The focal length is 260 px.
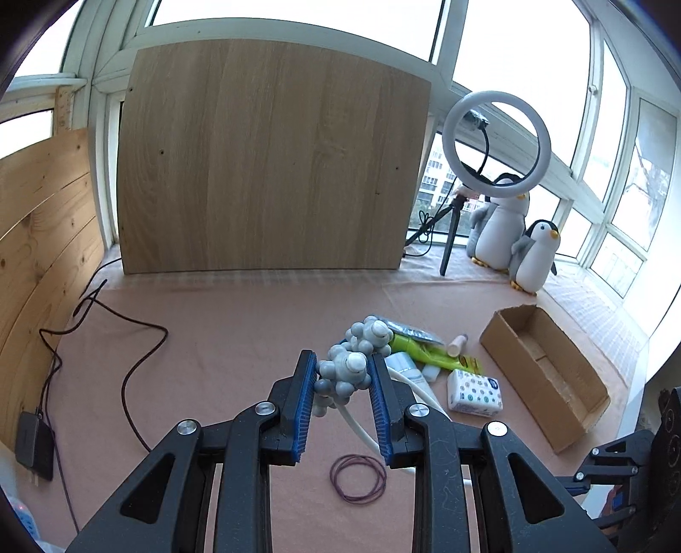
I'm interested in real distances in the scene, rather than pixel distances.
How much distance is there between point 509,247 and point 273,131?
66.1 cm

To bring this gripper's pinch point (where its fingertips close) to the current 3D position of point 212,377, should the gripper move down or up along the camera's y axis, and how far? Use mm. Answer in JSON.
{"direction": "down", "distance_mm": 65}

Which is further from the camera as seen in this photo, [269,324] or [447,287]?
[447,287]

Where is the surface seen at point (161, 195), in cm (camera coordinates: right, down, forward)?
(-28.9, -15.2, 32.9)

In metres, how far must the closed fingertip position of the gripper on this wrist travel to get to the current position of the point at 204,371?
0.216

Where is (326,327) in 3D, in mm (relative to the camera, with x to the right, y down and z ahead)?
(-22, 53, 367)

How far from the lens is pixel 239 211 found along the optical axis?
39.1 centimetres

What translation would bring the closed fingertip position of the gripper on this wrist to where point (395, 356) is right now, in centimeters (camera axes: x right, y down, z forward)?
(6.7, 4.6, 17.9)

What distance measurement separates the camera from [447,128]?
1.436 ft

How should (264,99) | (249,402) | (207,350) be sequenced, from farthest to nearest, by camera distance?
(264,99)
(207,350)
(249,402)

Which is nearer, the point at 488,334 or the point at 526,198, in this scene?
the point at 488,334

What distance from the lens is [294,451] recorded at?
65mm

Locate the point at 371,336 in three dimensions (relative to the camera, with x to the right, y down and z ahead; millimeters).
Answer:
(15, 22, 125)

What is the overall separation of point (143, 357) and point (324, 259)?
1.140 feet

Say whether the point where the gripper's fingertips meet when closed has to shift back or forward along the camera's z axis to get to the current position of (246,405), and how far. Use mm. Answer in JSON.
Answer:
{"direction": "forward", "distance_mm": 114}

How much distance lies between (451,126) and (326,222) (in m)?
0.335

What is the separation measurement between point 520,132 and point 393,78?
0.443 m

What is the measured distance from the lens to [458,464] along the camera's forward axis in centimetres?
5.1

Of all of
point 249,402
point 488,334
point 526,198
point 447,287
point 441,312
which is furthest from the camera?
point 526,198

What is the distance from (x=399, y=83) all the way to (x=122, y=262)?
59.9 centimetres

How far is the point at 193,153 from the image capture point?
0.321 m

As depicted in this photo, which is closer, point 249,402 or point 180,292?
point 249,402

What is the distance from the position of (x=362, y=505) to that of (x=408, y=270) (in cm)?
46.2

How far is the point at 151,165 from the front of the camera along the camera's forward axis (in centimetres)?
30.0

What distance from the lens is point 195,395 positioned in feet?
0.775

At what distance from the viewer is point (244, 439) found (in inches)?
2.43

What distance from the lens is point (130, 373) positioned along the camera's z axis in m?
0.220
